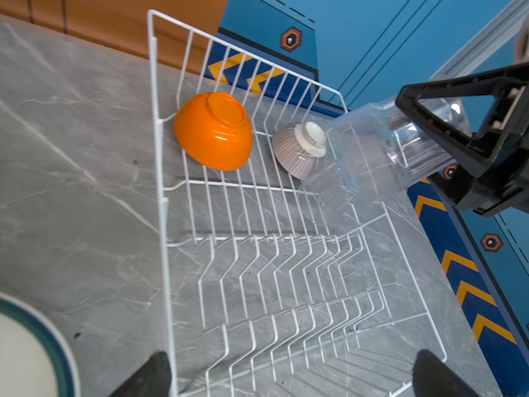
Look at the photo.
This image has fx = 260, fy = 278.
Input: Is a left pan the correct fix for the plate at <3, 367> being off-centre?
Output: yes
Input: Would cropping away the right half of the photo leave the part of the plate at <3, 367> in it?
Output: yes
